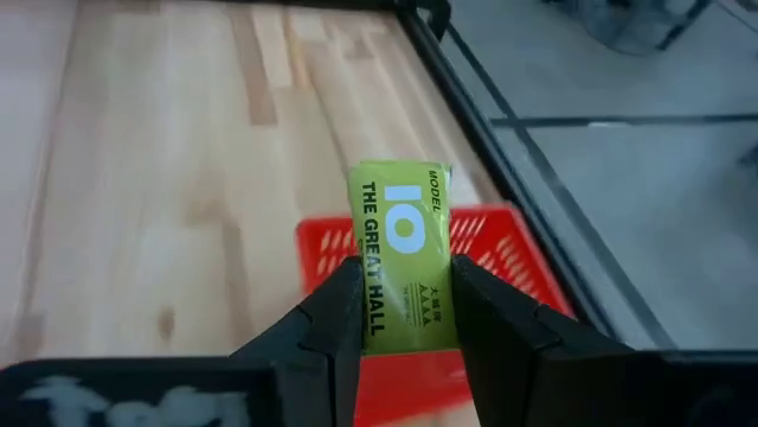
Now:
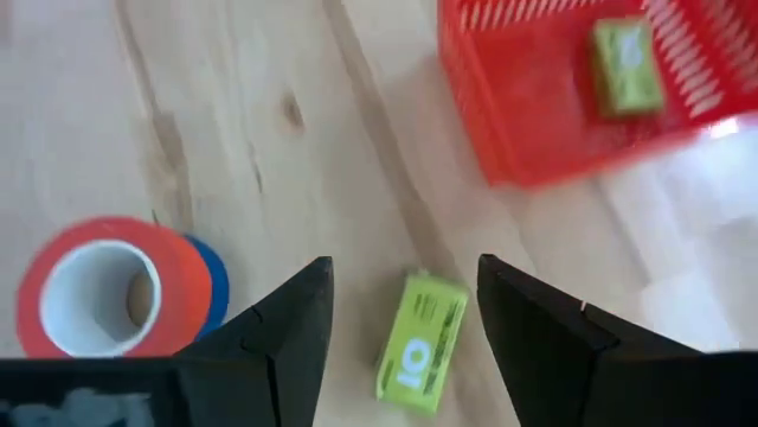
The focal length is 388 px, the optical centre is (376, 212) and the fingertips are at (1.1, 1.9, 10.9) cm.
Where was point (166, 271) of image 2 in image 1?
out of view
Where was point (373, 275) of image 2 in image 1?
out of view
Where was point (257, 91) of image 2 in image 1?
[138, 303]
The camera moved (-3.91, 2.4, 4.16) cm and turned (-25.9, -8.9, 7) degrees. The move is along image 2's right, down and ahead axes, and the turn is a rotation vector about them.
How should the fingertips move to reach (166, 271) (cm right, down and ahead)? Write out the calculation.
Match in image 1: out of view, so can't triangulate
Depth by eye ~ 14.5 cm
Right of the camera = (x - centre x) * depth / focal length = (166 - 376) * 14.5 / 388 = -7.8 cm
Down from the camera = (y - centre y) * depth / focal length = (271 - 212) * 14.5 / 388 = 2.2 cm
Offset = (right, down, depth) - fingertips = (-7.8, 2.2, 14.5) - (1.1, 1.9, 10.9) = (-8.9, 0.3, 3.6) cm
If I closed now, would that point be between the fingertips? no
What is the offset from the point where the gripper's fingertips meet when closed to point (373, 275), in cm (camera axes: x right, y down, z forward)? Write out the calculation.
Match in image 1: out of view, so can't triangulate
Depth by eye ~ 19.7 cm
Right of the camera = (x - centre x) * depth / focal length = (373 - 376) * 19.7 / 388 = -0.2 cm
Down from the camera = (y - centre y) * depth / focal length = (275 - 212) * 19.7 / 388 = 3.2 cm
Offset = (right, down, depth) - fingertips = (-0.2, 3.2, 19.7) - (1.1, 1.9, 10.9) = (-1.3, 1.3, 8.8) cm
If I closed now, would that point be between the fingertips? no
